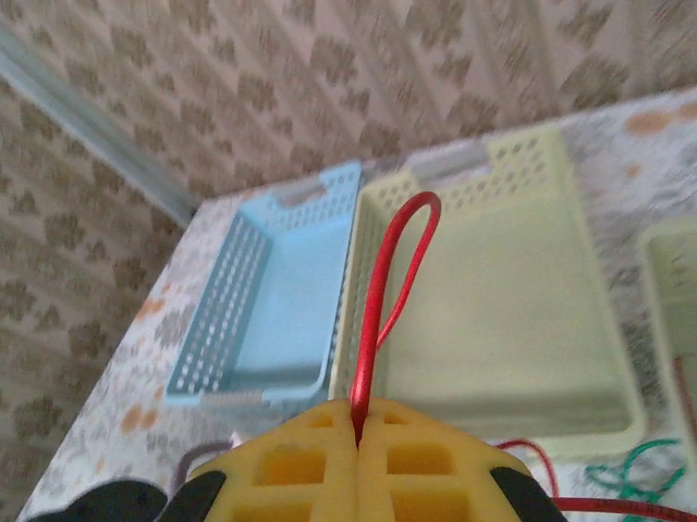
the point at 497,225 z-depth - 0.455 metres
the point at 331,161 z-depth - 0.702 metres
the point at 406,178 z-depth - 0.467 metres
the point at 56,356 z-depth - 0.712 metres
